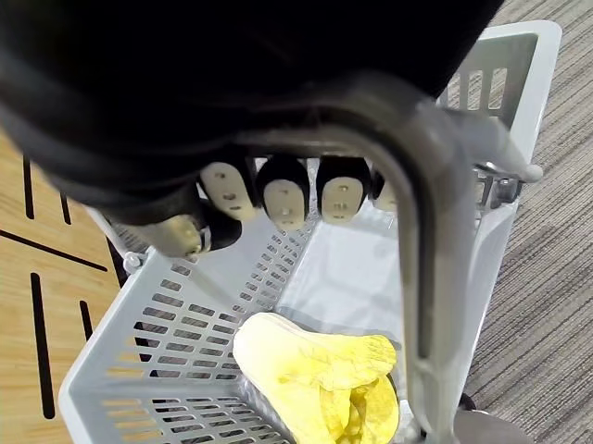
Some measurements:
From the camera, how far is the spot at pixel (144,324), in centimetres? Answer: 25.7 centimetres
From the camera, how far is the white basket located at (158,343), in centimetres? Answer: 26.9 centimetres
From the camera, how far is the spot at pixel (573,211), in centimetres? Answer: 52.5 centimetres
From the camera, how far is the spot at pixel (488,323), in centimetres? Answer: 52.6 centimetres
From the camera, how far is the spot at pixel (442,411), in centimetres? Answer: 9.0 centimetres
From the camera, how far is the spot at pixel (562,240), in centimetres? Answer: 51.9 centimetres
